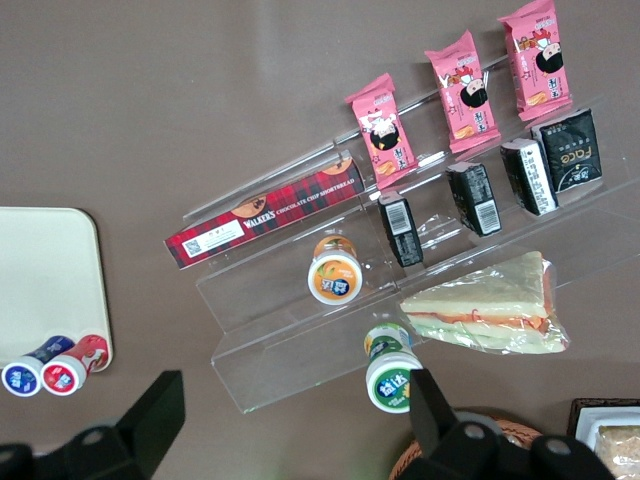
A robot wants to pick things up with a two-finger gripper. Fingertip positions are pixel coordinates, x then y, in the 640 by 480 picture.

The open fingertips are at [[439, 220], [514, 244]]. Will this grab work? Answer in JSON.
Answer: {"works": false, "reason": "slips"}

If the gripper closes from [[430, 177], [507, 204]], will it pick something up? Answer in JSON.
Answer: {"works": true}

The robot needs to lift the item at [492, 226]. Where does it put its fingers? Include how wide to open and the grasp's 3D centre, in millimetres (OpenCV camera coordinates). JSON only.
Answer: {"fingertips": [[447, 204], [494, 188]], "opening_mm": 52, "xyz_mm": [159, -48, 417]}

